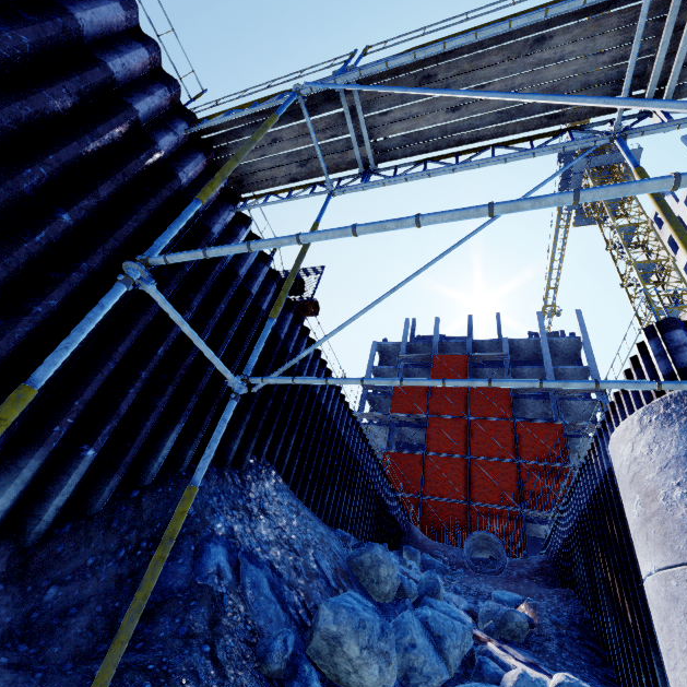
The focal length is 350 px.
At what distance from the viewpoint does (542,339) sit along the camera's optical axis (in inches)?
1571

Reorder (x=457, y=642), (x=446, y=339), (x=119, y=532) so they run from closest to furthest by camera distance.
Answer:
1. (x=119, y=532)
2. (x=457, y=642)
3. (x=446, y=339)

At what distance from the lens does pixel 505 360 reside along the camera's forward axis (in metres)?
39.4

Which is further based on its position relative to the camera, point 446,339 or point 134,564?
point 446,339

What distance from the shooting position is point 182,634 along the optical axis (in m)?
3.42

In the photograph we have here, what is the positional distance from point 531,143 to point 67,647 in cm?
780

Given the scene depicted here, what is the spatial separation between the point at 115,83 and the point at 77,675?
6626 mm

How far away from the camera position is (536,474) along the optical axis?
29349mm

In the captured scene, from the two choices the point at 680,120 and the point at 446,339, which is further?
the point at 446,339

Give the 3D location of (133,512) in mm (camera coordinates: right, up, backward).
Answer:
(-2741, -2212, -4563)

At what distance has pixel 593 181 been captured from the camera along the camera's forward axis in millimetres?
34174

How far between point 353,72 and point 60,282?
4.44 meters

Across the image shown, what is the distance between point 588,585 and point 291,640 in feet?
44.0

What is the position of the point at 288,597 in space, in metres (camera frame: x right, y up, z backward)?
(-0.76, -3.56, -4.90)

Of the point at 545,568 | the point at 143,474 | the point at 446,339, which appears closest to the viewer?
the point at 143,474

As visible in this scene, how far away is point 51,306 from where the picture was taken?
3916mm

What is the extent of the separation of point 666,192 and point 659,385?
1726 inches

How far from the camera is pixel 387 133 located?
564cm

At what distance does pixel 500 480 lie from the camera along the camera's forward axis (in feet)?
98.1

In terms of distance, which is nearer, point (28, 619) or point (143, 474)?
point (28, 619)

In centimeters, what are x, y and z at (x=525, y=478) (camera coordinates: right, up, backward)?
(1526, -1134, -2938)

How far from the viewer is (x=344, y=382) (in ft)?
10.5

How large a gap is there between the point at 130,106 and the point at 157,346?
341 centimetres
